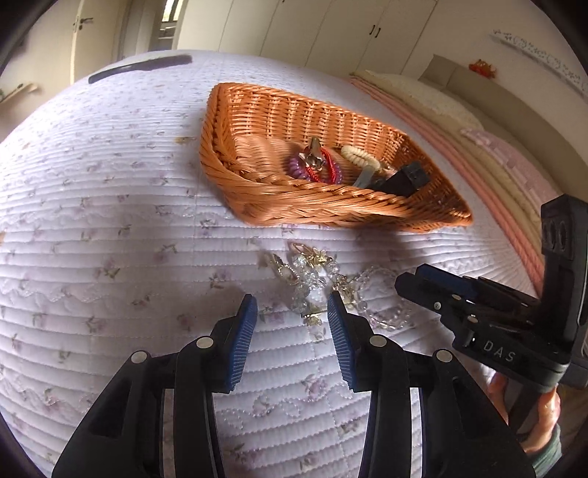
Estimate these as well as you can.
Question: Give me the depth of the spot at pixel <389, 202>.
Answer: roughly 14.0 centimetres

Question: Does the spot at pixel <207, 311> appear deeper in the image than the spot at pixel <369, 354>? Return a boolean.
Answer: true

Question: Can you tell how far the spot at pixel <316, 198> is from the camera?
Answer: roughly 11.5 centimetres

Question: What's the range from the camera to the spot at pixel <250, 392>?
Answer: roughly 9.6 centimetres

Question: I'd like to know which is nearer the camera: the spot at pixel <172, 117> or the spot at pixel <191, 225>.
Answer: the spot at pixel <191, 225>

